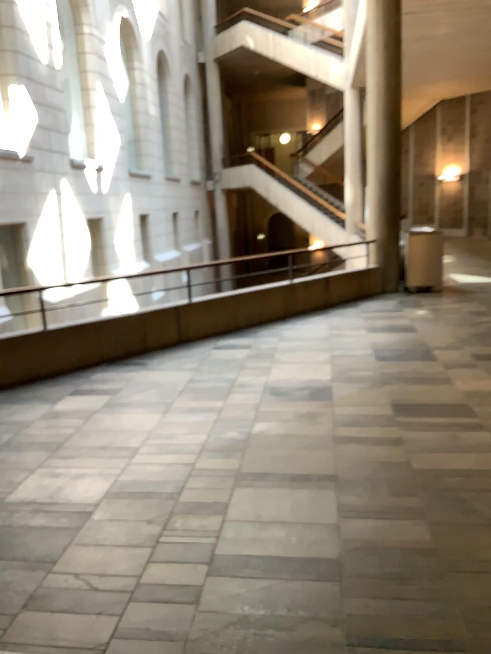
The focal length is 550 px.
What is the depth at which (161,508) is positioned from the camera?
3.05 m

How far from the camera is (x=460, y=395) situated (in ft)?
14.8

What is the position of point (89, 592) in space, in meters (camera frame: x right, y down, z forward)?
(-0.68, 1.19, 2.40)

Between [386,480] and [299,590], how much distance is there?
1.06 meters

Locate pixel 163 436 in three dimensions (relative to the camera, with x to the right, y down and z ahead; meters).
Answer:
(-0.59, 0.85, 3.99)

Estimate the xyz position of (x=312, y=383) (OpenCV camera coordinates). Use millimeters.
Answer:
(612, 574, 4977)

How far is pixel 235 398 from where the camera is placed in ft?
15.4

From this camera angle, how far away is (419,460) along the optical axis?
3.43 meters

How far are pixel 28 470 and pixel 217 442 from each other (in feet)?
4.11

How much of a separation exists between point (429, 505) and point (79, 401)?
308 cm

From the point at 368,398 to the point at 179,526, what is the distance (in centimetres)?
219

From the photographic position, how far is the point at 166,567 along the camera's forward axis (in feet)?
8.35

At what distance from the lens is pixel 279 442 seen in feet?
12.5

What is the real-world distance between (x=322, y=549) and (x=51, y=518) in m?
1.47

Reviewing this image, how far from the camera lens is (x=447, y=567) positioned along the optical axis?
2.44 m

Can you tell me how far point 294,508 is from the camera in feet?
9.75

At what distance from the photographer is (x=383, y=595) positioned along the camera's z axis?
2.30 metres
